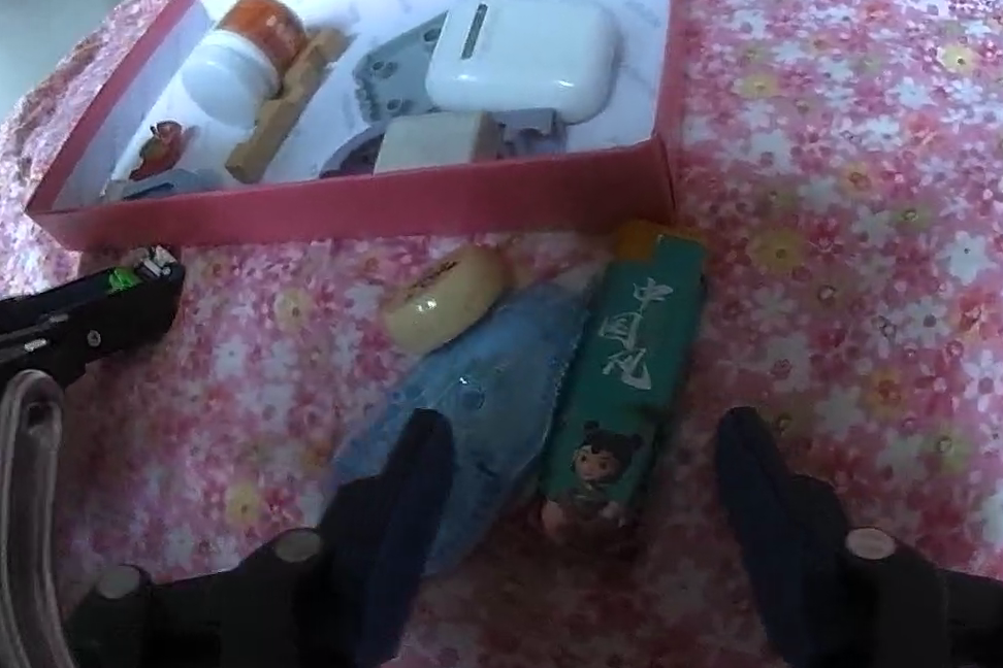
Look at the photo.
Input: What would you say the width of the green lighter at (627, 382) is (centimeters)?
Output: Around 2.3 cm.
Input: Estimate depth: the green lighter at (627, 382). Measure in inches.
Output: Around 5.1 in.
